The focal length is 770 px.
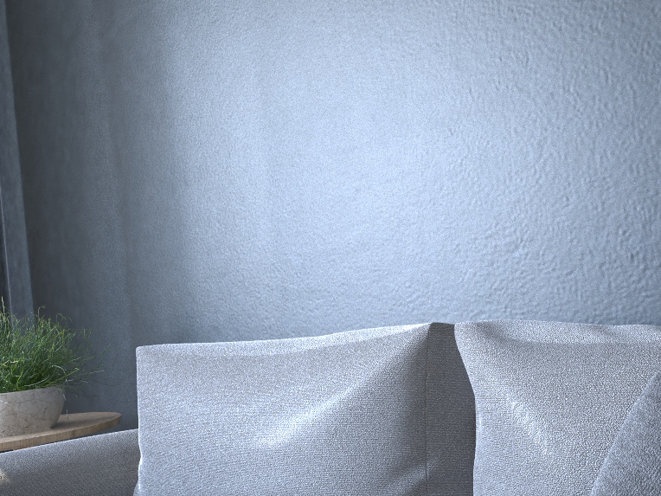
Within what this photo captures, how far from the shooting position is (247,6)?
1.91 m

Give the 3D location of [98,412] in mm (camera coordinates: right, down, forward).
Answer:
(-692, 491, 2306)

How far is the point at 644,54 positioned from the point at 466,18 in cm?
36

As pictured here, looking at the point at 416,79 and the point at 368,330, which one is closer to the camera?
the point at 368,330

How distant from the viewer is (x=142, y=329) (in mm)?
2292

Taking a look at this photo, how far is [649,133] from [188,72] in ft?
4.25

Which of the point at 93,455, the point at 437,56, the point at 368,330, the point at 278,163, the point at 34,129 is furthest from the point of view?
the point at 34,129

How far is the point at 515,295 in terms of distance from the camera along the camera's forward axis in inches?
54.0

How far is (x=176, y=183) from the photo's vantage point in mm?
2147

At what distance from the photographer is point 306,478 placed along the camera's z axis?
3.92 feet

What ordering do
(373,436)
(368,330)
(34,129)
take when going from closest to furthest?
(373,436) → (368,330) → (34,129)

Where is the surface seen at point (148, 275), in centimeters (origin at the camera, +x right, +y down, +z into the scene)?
(-53, 8, 226)

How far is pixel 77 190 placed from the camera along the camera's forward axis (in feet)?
8.41

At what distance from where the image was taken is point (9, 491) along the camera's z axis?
5.07 ft

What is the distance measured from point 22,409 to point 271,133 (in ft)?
2.99

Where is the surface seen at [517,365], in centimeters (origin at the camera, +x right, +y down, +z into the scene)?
(24, 15, 97)

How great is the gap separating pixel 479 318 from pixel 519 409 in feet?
1.67

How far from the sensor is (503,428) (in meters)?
0.95

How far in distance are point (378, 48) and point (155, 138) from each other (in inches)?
33.9

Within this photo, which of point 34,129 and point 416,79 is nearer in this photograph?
point 416,79

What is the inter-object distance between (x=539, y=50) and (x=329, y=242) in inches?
24.6

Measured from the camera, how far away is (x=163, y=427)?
1493 mm

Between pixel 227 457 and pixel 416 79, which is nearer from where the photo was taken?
pixel 227 457
